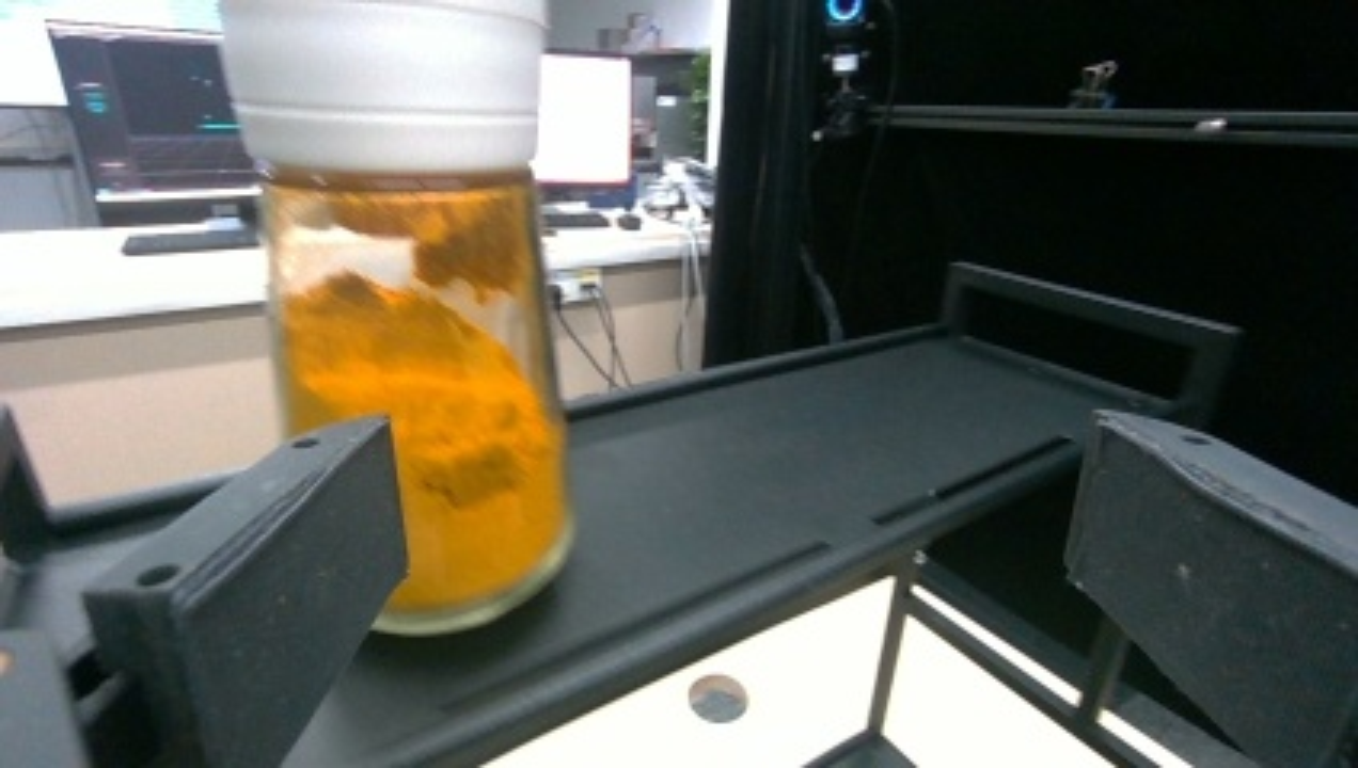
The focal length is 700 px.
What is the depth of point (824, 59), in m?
1.276
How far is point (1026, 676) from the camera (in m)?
0.571
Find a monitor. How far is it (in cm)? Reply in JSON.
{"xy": [581, 164], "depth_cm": 192.2}
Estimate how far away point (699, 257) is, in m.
1.846
